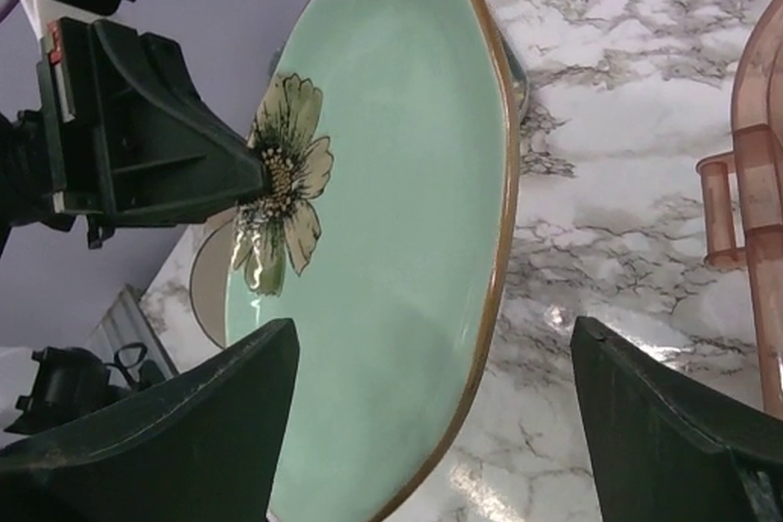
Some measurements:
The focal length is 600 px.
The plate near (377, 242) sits sixty millimetres from the gripper's fingertips.
